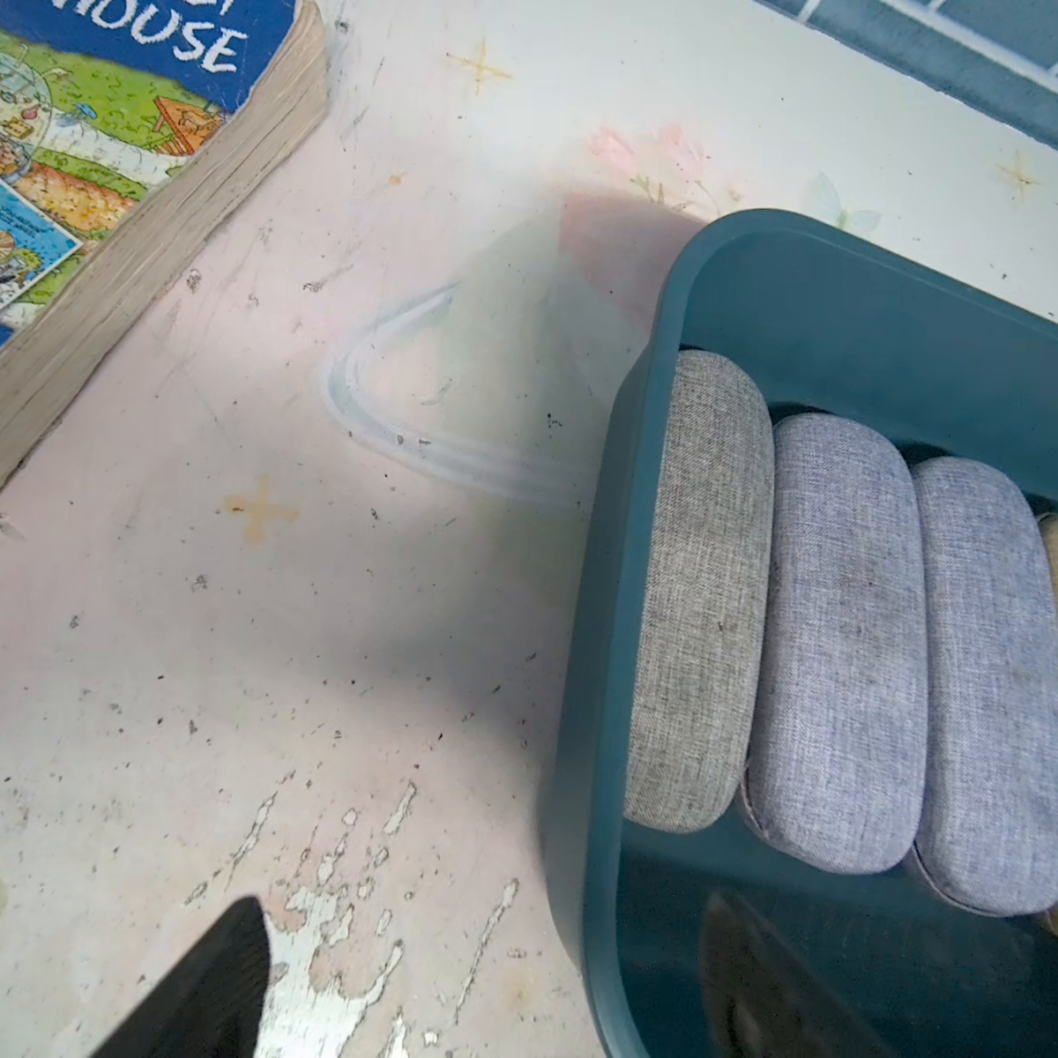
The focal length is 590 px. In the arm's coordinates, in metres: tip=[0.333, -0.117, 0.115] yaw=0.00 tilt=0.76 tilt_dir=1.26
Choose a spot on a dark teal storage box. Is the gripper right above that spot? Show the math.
Dark teal storage box: pixel (853, 332)
Spot straight below the gripper: (399, 804)
Offset right in the image ≈ 0.156 m
Offset up in the image ≈ 0.154 m
Image right, in the arm's axes = (cos(yaw), sin(yaw)) = (cos(0.00), sin(0.00)) = (1.000, 0.000)
Image up, in the arm's axes = (-sin(yaw), cos(yaw)) = (0.000, 1.000)
Move = offset right * image right + offset up * image up = 0.156 * (1.000, 0.000) + 0.154 * (0.000, 1.000) = (0.156, 0.154) m
Target = tip + move = (0.333, -0.117) + (0.156, 0.154) = (0.489, 0.037) m
Distance to move = sqrt(0.156^2 + 0.154^2) = 0.219 m
Lined up (within 0.02 m)? 0.219 >= 0.02, so no
